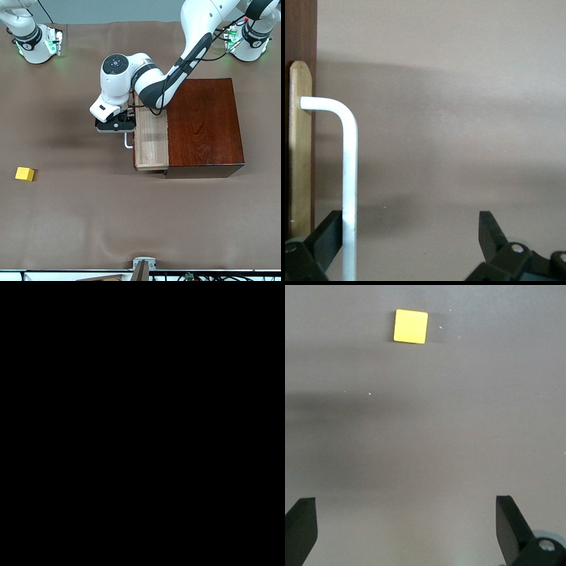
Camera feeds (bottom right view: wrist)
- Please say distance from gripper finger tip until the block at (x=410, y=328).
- 0.35 meters
